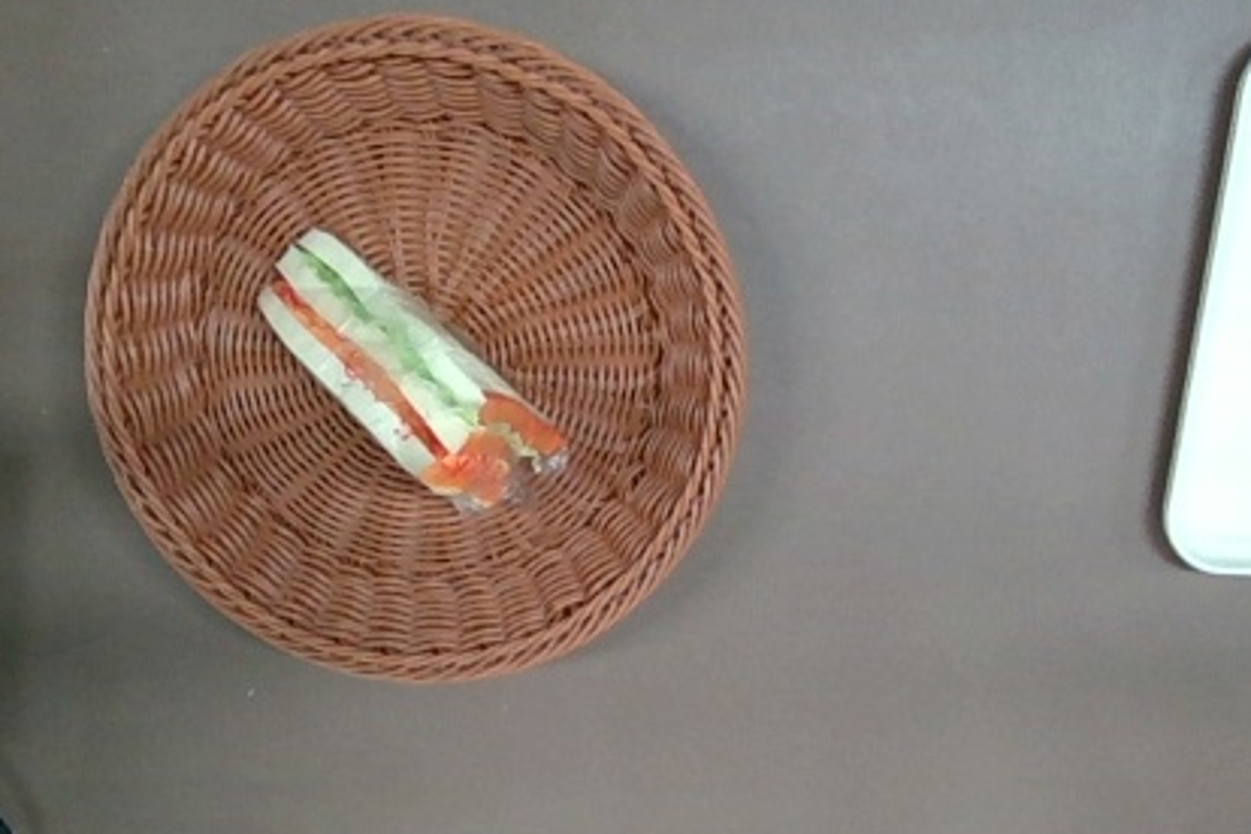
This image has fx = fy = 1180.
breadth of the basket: 0.290 metres
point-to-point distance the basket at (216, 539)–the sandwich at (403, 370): 0.143 metres
